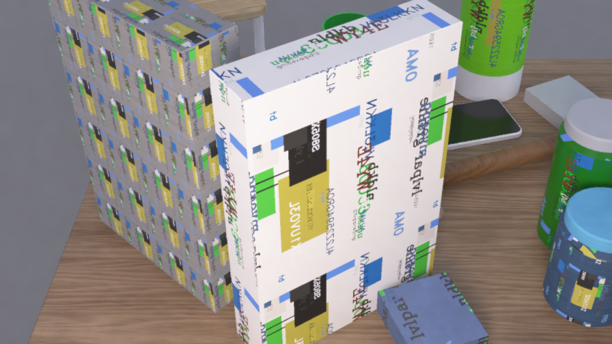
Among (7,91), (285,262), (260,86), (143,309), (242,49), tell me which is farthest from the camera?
(242,49)

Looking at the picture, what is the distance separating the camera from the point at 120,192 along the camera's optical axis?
79.8 cm

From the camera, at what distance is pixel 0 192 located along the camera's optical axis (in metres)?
2.316

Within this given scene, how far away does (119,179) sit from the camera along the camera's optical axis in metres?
0.783

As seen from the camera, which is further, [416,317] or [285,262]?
[416,317]

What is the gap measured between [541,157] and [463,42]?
182 mm

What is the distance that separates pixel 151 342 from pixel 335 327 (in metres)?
0.171

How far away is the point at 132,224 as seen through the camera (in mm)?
814

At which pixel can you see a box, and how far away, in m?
(153, 128), 0.678 m

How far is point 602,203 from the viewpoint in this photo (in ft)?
2.355

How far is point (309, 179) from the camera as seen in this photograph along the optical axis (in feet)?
2.020

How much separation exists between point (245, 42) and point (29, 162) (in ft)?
3.011

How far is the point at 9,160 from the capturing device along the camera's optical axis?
7.963 ft

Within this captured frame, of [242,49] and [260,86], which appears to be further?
[242,49]

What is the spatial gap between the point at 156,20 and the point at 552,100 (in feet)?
1.862

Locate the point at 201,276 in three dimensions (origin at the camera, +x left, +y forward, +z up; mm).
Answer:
(98, 755, -98)

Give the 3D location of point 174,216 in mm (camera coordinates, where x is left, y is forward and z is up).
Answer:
(120, 732, -40)

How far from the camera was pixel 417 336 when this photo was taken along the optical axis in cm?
71.2
